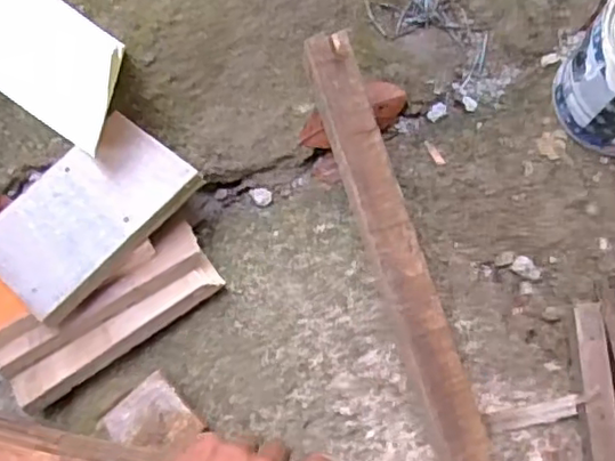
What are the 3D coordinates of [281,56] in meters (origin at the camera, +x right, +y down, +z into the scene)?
(-0.024, -0.162, 0.669)

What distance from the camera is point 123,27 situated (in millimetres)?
671

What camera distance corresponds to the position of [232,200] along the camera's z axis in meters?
0.676

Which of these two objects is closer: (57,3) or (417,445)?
(417,445)

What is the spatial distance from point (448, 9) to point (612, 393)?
1.204ft

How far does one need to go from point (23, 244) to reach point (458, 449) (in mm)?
383

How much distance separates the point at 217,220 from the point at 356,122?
169mm

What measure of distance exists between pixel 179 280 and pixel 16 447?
184 mm

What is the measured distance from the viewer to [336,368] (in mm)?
612

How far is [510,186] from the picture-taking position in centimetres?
63.9

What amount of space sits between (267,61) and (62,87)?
0.190 m

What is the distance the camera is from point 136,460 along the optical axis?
19.62 inches

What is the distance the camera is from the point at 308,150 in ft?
2.153

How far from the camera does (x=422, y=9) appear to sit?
2.211 feet

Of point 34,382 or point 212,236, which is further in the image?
point 212,236

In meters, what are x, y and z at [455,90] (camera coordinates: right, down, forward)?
(0.137, -0.129, 0.664)

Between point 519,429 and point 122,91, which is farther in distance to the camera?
point 122,91

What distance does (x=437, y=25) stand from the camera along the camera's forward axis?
2.211ft

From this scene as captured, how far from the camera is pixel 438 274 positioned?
0.627 meters

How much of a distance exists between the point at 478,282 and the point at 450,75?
193 millimetres

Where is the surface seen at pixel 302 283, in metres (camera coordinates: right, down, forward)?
(-0.004, 0.046, 0.622)
